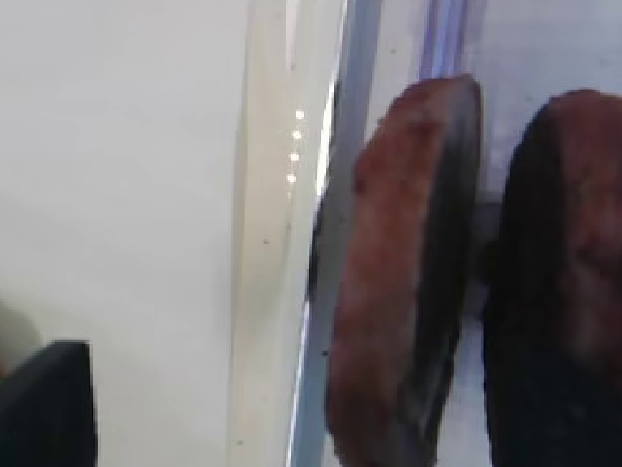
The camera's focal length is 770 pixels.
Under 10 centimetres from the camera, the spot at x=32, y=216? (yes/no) No.
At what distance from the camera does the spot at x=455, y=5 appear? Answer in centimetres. The depth is 20.5 centimetres.
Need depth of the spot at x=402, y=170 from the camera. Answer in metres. Somewhere near 0.127 metres.
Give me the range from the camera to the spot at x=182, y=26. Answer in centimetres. It's 20.9 centimetres away.
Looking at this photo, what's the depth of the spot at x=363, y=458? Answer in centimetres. It's roughly 13.8 centimetres from the lens.
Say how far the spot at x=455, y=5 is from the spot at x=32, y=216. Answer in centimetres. Looks like 13.0 centimetres.
